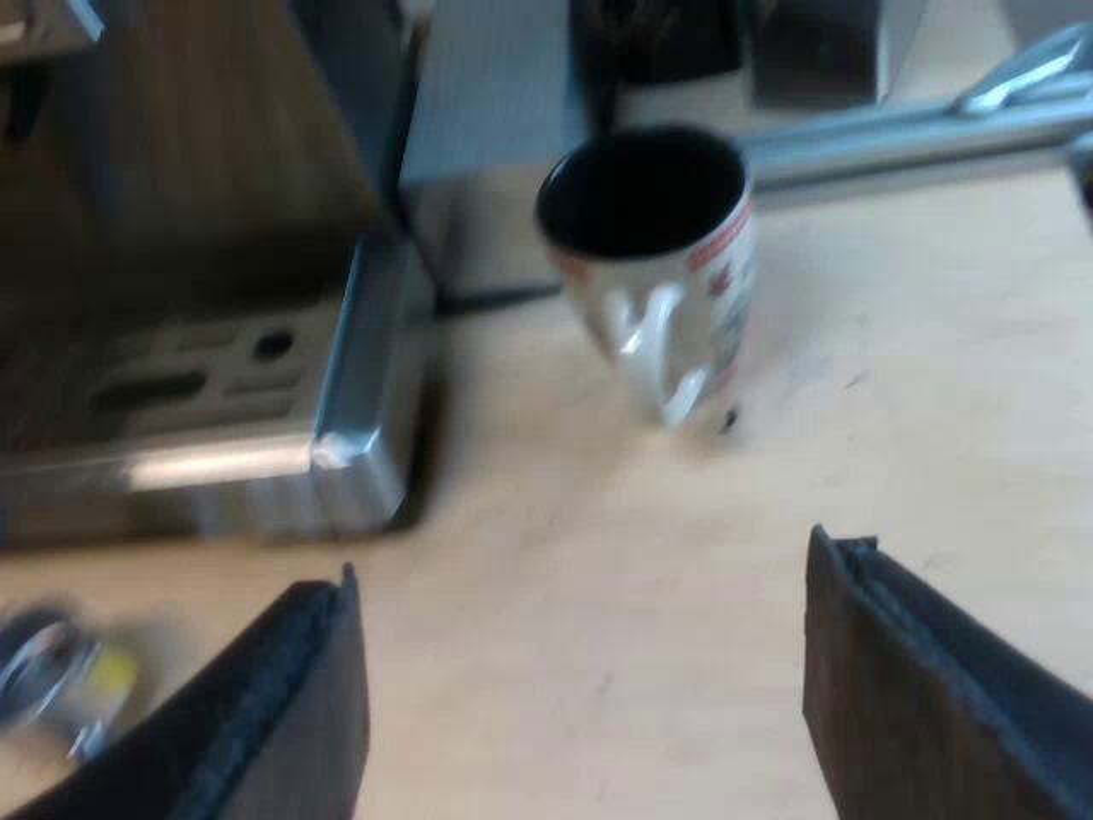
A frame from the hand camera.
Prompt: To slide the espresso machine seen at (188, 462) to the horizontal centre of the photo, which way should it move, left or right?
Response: right

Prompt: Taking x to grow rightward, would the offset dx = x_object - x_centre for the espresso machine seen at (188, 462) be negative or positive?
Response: negative

